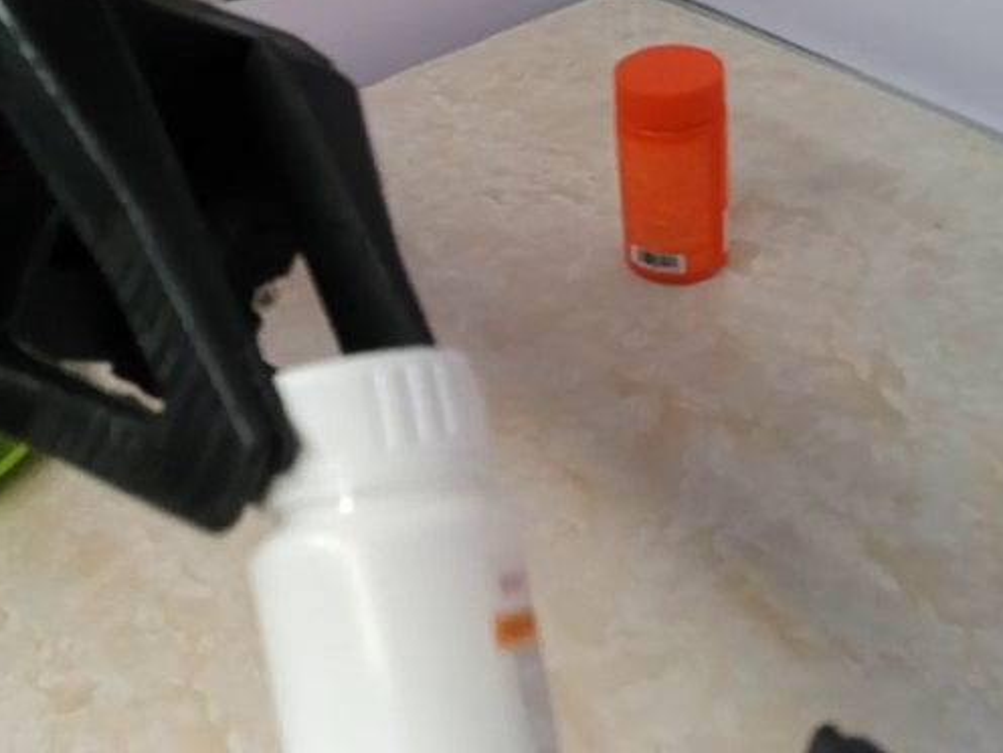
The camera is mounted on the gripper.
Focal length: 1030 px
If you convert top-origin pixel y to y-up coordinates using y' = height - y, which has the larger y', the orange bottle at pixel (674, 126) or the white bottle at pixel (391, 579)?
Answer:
the orange bottle
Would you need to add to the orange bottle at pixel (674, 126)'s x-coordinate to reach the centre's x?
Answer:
no
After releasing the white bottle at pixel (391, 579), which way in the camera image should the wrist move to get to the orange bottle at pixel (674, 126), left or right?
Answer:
right
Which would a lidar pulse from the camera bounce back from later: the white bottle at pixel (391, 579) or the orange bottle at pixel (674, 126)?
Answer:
the orange bottle
